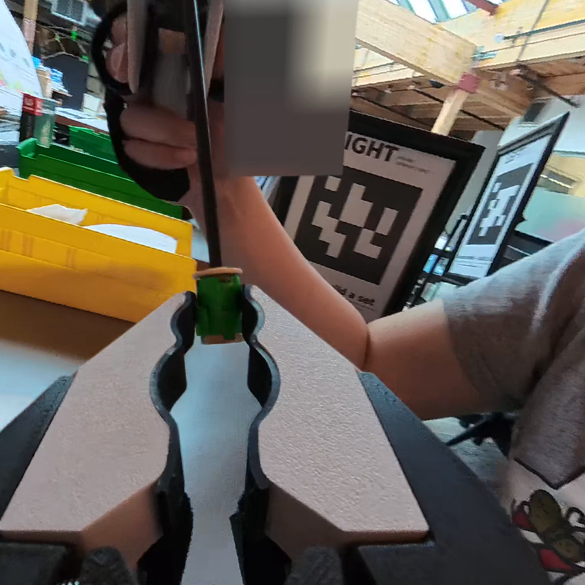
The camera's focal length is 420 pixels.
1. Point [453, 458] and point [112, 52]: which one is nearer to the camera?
Point [453, 458]
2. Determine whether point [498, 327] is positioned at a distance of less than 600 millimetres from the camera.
Yes
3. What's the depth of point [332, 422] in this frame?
83 millimetres
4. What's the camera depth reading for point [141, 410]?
80 millimetres
